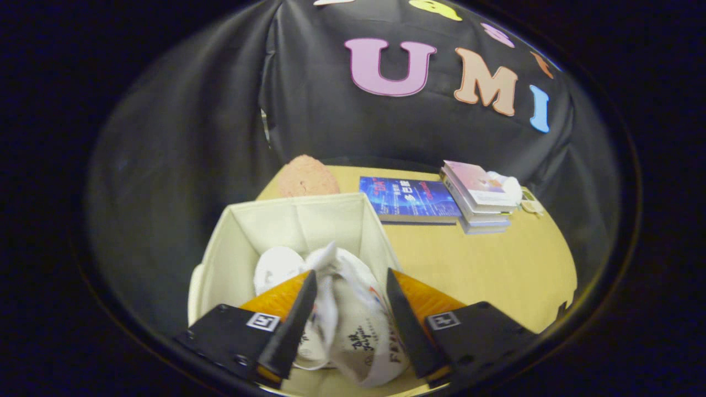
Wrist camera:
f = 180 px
* **the point at (474,212) depth estimate:** 36.4 centimeters
* **the point at (492,144) depth estimate:** 58.4 centimeters
* **the point at (289,287) depth estimate:** 10.6 centimeters
* **the point at (358,224) depth estimate:** 26.7 centimeters
